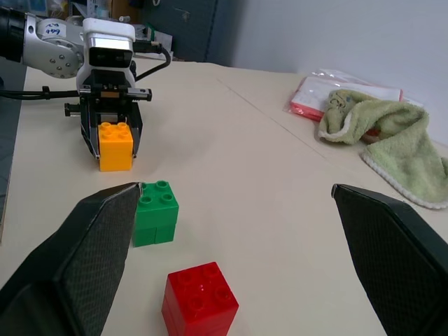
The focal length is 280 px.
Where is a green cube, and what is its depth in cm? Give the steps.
Location: (157, 208)
Endpoints: (153, 243), (161, 180)
Apparent span = sqrt((161 - 153)**2 + (243 - 180)**2) = 64 px
Physical span ~ 4.9 cm
Distance = focal length * physical span / apparent span = 280 * 4.9 / 64 = 21.4 cm
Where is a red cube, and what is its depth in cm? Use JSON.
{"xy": [199, 307], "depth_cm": 13.8}
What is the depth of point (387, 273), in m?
0.07
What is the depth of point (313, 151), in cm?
43.6
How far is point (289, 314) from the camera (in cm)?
18.8
